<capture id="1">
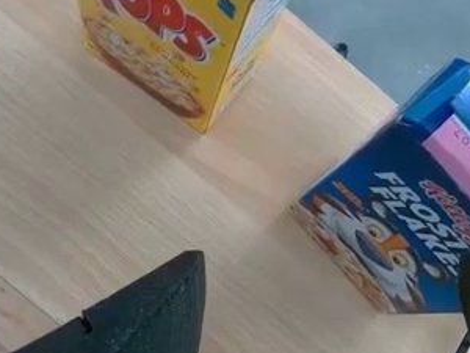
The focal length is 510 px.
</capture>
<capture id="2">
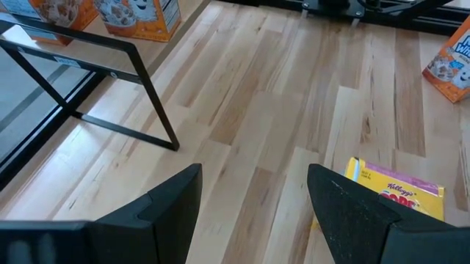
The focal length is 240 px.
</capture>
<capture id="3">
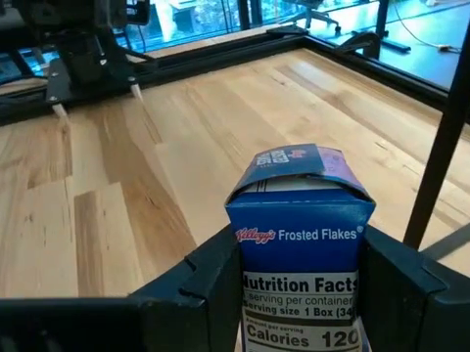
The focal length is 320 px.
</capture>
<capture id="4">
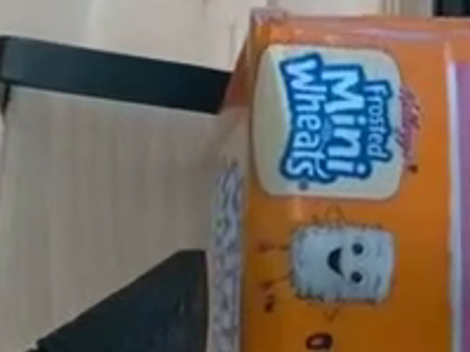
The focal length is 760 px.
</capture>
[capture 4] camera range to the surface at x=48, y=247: 21.5cm
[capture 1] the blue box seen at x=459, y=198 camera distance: 14.0cm
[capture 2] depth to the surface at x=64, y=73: 42.0cm
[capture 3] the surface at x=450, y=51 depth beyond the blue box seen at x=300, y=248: 251.8cm
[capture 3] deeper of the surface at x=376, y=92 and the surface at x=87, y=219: the surface at x=376, y=92
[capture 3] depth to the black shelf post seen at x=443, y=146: 13.8cm
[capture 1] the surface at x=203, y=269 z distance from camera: 10.6cm
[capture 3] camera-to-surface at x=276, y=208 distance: 8.4cm
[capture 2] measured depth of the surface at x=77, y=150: 35.8cm
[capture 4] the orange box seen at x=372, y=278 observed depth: 10.1cm
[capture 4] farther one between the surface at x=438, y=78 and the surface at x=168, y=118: the surface at x=168, y=118
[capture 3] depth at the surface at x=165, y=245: 26.3cm
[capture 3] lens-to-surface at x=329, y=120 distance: 37.3cm
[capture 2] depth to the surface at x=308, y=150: 34.6cm
